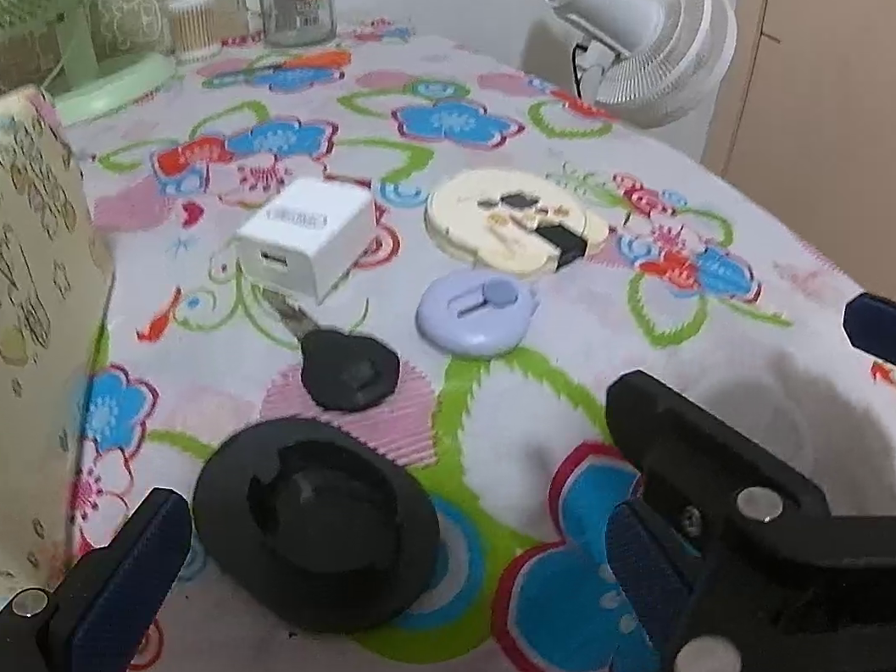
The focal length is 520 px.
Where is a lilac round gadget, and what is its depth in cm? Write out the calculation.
Position in the image: (475, 311)
Edge pixels: (423, 295), (526, 329)
Size in the image = √((526 - 423)² + (329 - 295)²) = 108 px
Physical size ≈ 3.8 cm
Distance = focal length × physical size / size in the image = 520 × 3.8 / 108 = 18.3 cm
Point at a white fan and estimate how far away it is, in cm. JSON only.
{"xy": [659, 36], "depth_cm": 56.7}
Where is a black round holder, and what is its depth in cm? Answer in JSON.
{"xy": [325, 530], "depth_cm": 12.7}
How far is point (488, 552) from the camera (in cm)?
12.9
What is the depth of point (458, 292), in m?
0.183
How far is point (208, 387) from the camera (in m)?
0.170
